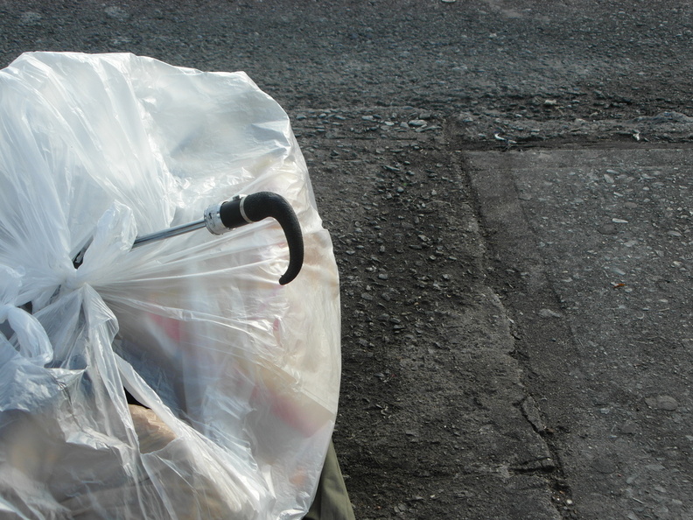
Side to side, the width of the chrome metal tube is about 0.9 cm.
